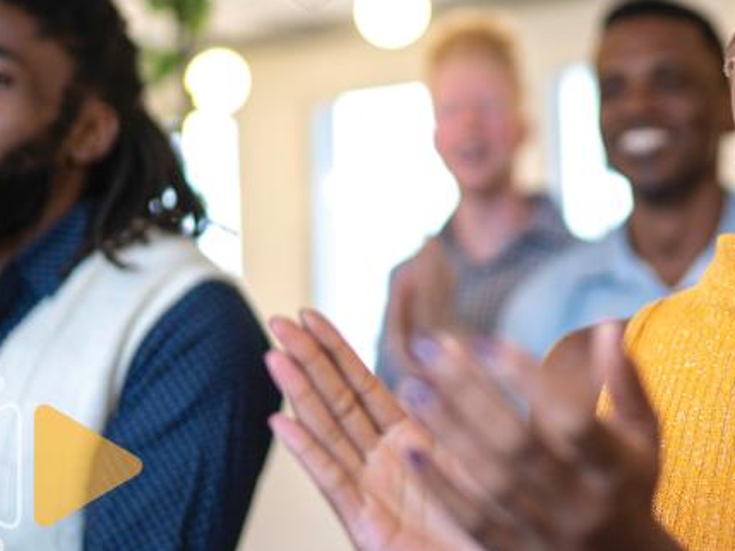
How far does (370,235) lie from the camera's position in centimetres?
634

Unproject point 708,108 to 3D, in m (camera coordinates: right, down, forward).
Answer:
(0.51, -0.25, 2.17)

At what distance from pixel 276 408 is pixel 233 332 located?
0.09 m

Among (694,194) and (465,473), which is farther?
(694,194)

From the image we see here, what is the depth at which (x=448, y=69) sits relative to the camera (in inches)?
119

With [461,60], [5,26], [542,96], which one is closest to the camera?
[5,26]

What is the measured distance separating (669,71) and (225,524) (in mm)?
1258

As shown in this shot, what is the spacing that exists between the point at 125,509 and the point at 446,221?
191 cm

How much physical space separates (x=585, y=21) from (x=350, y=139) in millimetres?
1155

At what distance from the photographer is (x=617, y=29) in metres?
2.25

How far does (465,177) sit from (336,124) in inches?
147

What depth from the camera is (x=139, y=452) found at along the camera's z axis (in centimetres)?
111

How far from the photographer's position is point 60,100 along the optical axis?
3.78ft

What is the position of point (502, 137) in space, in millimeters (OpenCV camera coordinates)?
(272, -278, 2936)

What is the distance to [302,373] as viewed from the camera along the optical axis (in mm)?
797

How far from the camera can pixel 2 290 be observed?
3.64 feet

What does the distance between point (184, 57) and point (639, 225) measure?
2.38 feet

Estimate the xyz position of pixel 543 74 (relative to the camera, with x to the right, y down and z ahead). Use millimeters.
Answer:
(749, -856, 6173)

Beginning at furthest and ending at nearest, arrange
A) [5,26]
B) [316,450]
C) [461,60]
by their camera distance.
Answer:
[461,60]
[5,26]
[316,450]

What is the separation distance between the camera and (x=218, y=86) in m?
4.71

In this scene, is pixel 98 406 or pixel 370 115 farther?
pixel 370 115

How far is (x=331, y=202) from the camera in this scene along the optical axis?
6.50m

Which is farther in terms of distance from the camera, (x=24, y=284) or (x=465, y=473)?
(x=24, y=284)
